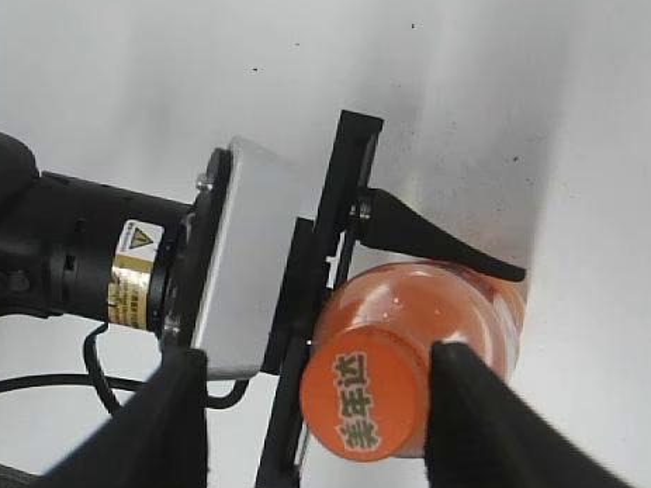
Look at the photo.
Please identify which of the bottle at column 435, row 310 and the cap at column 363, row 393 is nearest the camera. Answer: the cap
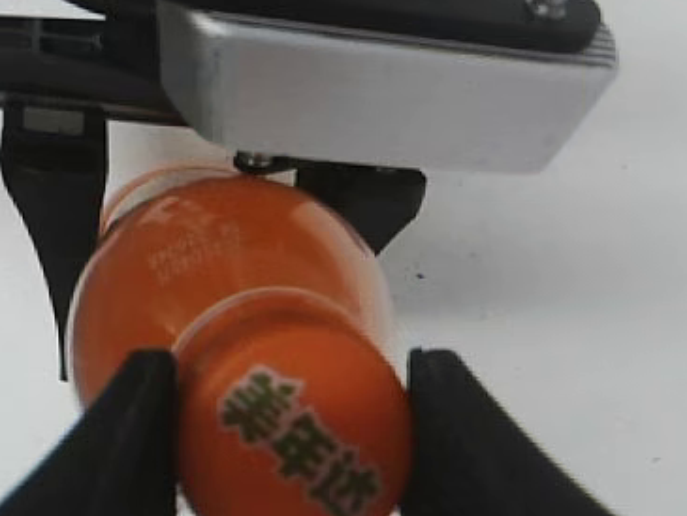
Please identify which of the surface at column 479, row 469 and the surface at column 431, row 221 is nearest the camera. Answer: the surface at column 479, row 469
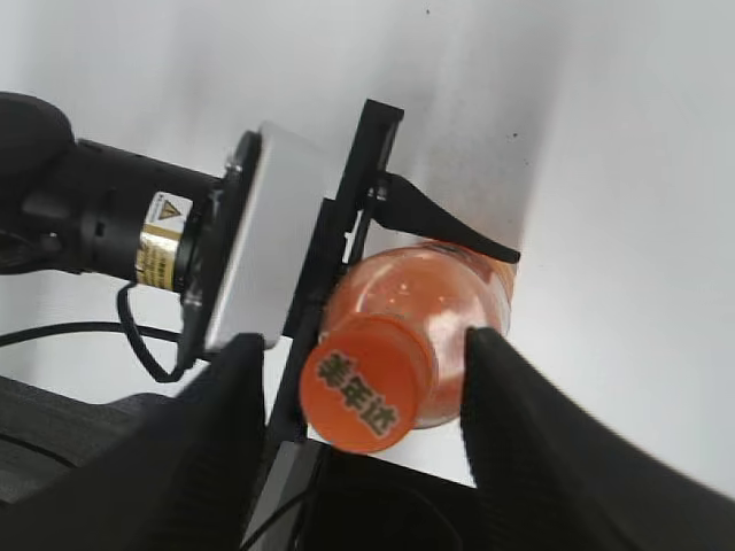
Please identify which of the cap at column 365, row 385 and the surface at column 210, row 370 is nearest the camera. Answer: the surface at column 210, row 370
